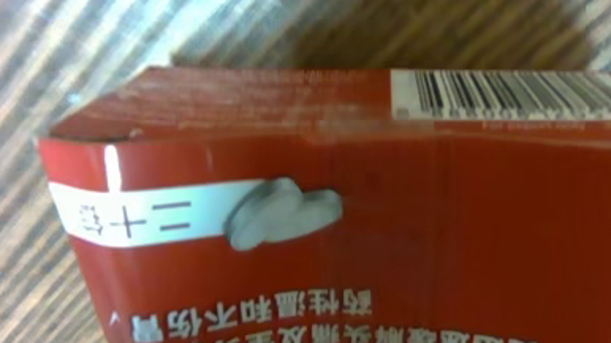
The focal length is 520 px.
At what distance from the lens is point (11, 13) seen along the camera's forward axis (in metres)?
0.086

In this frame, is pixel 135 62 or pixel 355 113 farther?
pixel 135 62

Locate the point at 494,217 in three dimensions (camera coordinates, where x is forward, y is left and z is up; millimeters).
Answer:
(51, -20, -5)

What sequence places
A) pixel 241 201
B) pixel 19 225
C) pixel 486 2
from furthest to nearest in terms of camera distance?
pixel 19 225 → pixel 486 2 → pixel 241 201

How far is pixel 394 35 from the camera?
0.079 m

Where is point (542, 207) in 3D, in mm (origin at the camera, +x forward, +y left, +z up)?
(50, -24, -4)

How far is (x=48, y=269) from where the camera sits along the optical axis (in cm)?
10.4

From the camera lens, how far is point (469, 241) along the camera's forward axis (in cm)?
5.3

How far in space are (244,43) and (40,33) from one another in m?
0.031

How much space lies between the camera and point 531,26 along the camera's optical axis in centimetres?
7.6

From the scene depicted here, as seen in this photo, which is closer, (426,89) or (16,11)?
(426,89)

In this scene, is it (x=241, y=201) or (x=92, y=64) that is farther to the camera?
(x=92, y=64)

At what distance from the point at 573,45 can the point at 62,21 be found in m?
0.079

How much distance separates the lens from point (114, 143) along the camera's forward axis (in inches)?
2.10

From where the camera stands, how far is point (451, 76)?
0.221ft

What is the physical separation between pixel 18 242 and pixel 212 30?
0.056 metres

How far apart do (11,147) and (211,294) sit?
0.057 m

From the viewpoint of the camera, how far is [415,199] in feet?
0.172

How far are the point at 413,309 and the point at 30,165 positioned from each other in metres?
0.073

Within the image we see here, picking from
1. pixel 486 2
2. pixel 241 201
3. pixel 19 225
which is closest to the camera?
pixel 241 201

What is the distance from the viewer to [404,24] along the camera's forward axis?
3.08 inches

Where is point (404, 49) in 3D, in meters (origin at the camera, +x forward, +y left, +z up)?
(0.080, -0.016, 0.019)

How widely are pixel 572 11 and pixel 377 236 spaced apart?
0.161 ft
